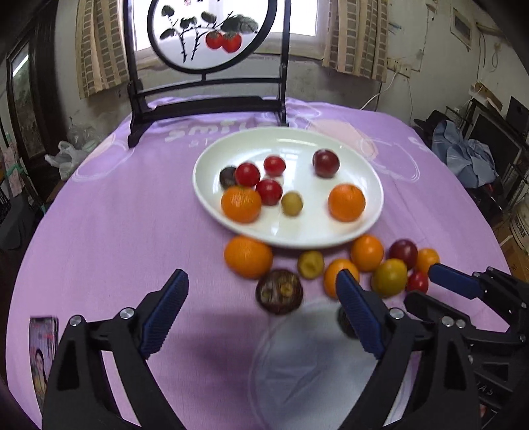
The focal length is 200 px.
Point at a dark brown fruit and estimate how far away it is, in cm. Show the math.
Pixel: (279, 291)
Edge pixels: (256, 301), (301, 283)
Apparent size = √((301 - 256)² + (301 - 283)²) = 48 px
Actual size ≈ 4.1 cm
Distance = focal length · actual size / apparent size = 200 · 4.1 / 48 = 17.1 cm
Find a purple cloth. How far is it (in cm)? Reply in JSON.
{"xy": [116, 214], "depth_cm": 23.3}
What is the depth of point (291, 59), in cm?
77.4
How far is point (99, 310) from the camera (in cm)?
14.8
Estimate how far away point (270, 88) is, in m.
0.896
